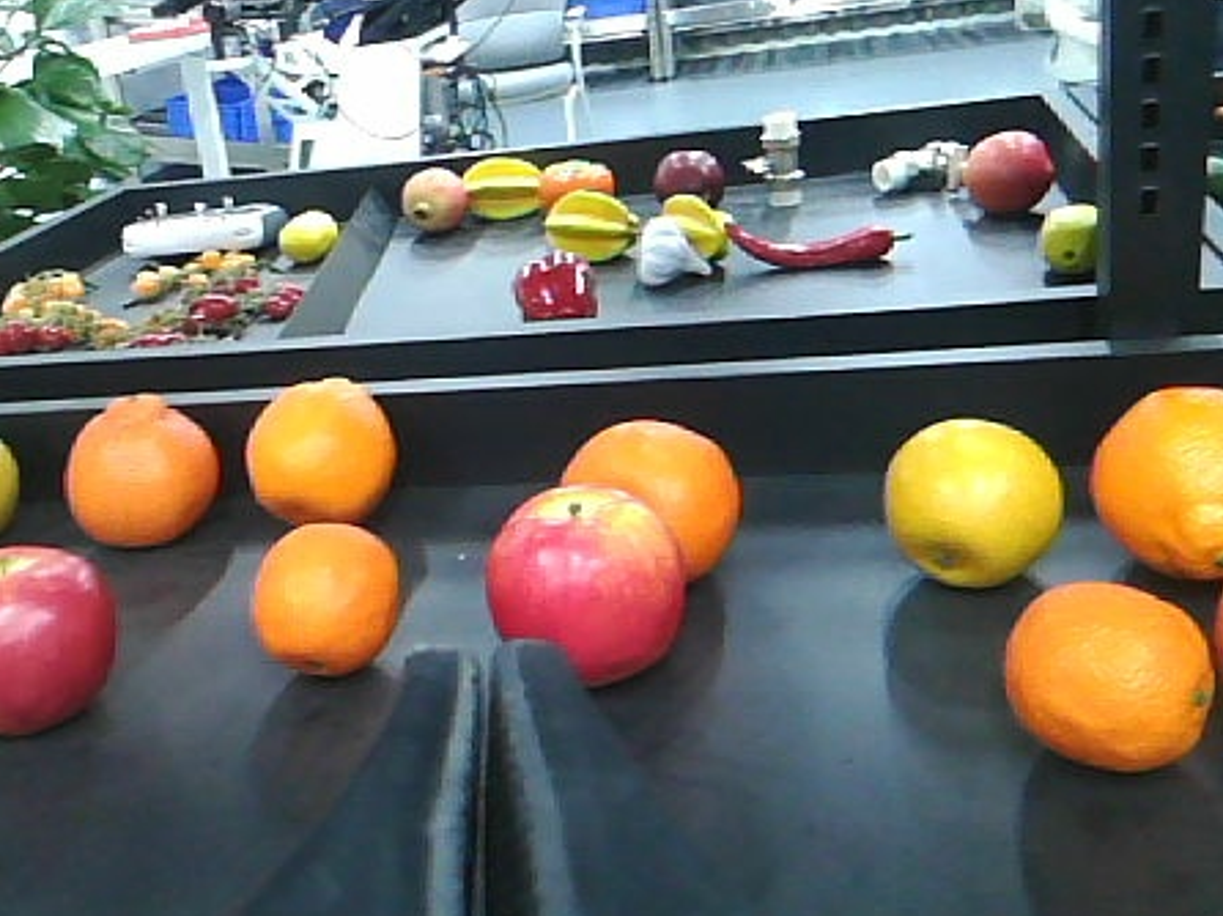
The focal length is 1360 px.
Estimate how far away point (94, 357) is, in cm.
102.5
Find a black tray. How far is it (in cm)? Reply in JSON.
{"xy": [818, 876], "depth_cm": 48.4}
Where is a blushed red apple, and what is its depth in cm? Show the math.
Position in the image: (585, 574)
Opposite edges: (503, 530), (678, 628)
Size in pixels = √((678 - 503)² + (628 - 530)²) = 201 px
True size ≈ 9.0 cm
Depth = focal length × true size / size in pixels = 1360 × 9.0 / 201 = 60.9 cm
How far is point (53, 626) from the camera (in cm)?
66.5
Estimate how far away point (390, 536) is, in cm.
78.9
